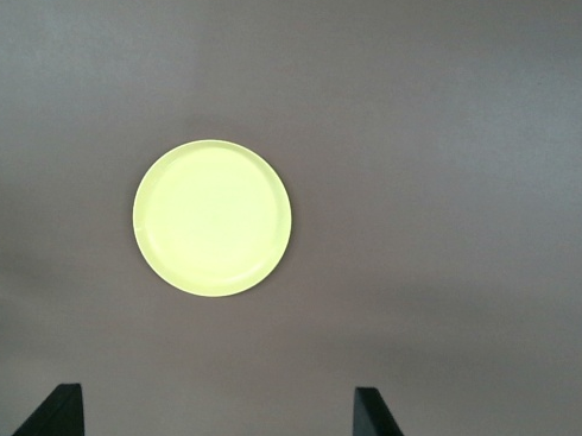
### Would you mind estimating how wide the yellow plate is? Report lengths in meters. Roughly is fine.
around 0.19 metres

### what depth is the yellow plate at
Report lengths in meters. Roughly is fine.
around 0.55 metres

